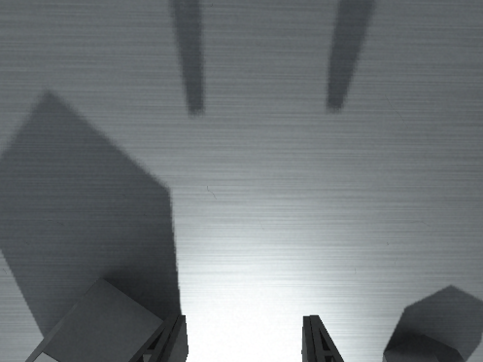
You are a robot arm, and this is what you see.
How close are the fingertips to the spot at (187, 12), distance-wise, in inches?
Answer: 4.5
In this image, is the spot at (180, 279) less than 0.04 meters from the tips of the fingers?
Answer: Nope
